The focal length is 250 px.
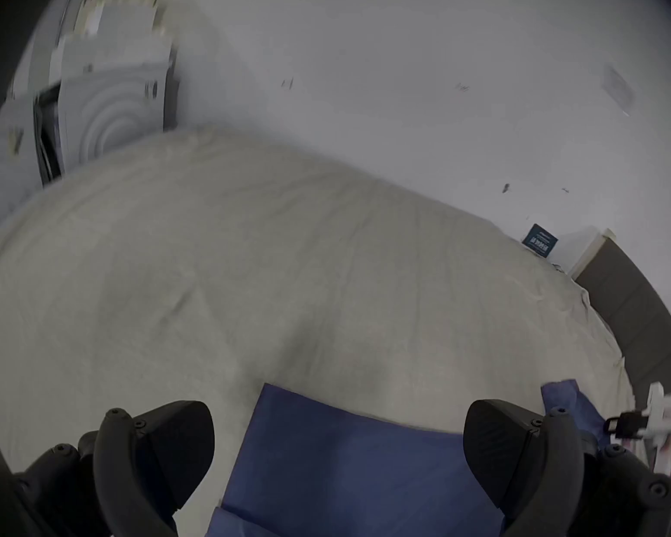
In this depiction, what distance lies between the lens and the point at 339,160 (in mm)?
953

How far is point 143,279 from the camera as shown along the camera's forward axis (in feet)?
0.883

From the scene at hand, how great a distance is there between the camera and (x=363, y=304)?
1.137ft

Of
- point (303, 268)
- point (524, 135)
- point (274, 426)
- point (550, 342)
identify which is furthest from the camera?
point (524, 135)

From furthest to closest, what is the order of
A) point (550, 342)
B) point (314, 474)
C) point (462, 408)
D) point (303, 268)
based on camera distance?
point (550, 342) > point (303, 268) > point (462, 408) > point (314, 474)

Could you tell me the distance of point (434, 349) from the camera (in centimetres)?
31.9

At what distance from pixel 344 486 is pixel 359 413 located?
0.080 metres

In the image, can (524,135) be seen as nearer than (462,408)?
No

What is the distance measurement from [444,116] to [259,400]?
1003 millimetres

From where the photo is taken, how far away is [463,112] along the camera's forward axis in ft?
2.349

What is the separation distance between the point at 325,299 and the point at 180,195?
14.88 inches

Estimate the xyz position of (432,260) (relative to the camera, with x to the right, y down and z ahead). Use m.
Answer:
(0.207, -0.018, 0.497)

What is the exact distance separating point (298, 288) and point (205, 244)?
0.546 ft

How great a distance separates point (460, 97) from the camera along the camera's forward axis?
687mm

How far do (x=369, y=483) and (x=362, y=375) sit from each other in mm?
123

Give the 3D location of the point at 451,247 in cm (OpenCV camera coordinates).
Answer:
(29.6, -5.7, 58.2)

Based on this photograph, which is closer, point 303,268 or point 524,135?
point 303,268

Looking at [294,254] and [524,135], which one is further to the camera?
[524,135]

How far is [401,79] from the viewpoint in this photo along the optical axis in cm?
71.3

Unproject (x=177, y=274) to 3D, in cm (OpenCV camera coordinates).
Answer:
(-21.7, 0.5, 29.3)

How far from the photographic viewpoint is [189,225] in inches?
14.63

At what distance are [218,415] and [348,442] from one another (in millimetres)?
128

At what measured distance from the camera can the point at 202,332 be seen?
0.246 meters
